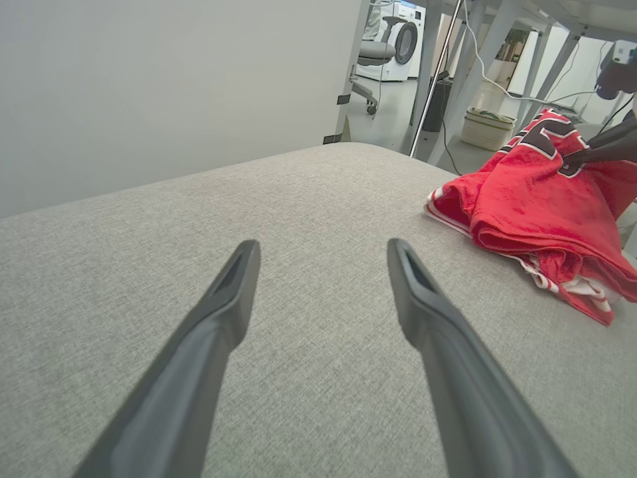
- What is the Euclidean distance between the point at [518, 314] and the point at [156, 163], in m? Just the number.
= 0.531
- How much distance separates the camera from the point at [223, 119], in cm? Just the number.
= 56.5
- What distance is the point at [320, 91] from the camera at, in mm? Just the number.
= 687
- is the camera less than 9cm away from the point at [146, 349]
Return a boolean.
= false
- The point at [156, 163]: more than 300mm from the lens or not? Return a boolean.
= true
